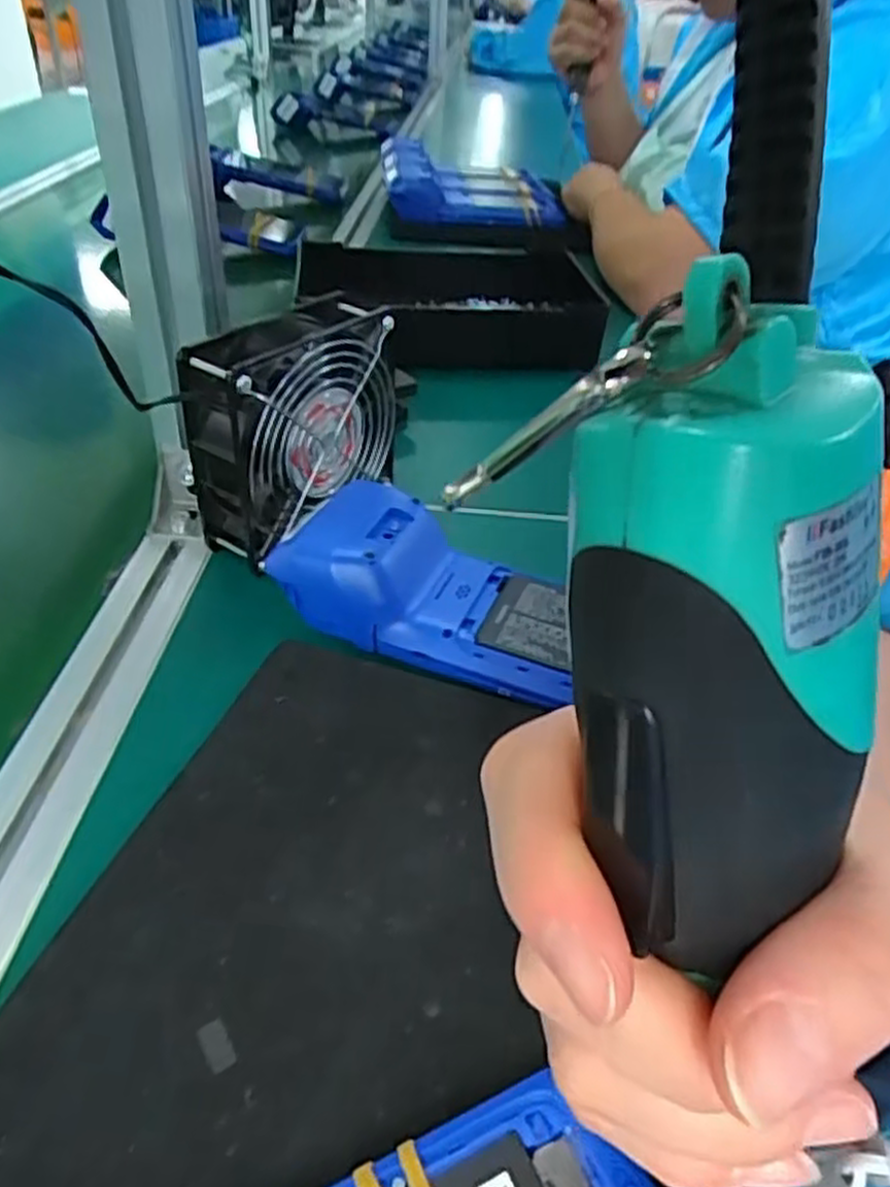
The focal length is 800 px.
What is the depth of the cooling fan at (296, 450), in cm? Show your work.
Endpoints: (261, 320), (261, 569)
Physical span ≈ 13.6 cm
Span in the image = 569 − 320 = 249 px
Distance from the camera = focal length × physical span / span in the image = 800 × 13.6 / 249 = 43.7 cm
